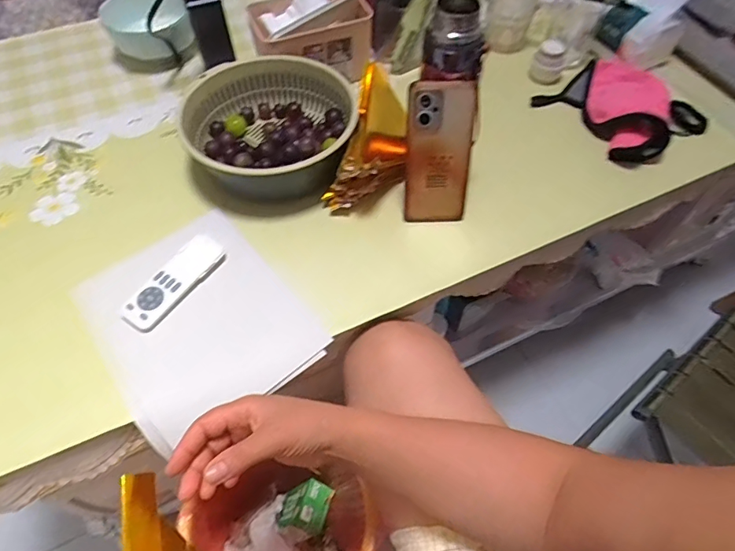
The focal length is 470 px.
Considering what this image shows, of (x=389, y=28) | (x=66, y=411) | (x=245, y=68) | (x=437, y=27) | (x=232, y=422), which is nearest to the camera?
(x=232, y=422)

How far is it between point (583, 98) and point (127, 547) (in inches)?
30.26

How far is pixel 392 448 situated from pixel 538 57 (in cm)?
61.1

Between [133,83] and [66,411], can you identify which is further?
[133,83]

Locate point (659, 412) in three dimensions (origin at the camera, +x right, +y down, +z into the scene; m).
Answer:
(0.426, 0.201, 0.687)

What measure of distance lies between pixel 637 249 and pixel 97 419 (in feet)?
3.141

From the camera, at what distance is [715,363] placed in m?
0.736

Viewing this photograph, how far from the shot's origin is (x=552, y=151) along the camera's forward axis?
29.26 inches

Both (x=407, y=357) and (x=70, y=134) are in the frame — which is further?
(x=70, y=134)

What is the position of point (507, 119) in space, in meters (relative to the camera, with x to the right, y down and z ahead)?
(0.226, -0.253, 0.760)

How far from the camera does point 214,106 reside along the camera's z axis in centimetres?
65.7

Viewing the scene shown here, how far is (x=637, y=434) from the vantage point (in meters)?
0.856

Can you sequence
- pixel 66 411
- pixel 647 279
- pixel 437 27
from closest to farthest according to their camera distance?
pixel 437 27 < pixel 66 411 < pixel 647 279

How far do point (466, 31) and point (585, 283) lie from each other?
0.627 m

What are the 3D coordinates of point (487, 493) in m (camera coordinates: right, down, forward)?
(0.096, 0.175, 0.377)

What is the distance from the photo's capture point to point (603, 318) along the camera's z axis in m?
1.027

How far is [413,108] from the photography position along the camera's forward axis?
1.646 feet

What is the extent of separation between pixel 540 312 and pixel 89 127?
0.819 metres

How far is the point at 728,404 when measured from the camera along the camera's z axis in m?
0.709

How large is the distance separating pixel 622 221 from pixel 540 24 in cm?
40.3

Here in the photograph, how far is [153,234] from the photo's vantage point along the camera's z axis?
616 mm

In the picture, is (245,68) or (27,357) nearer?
(27,357)

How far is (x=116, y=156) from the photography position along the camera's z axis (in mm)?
664
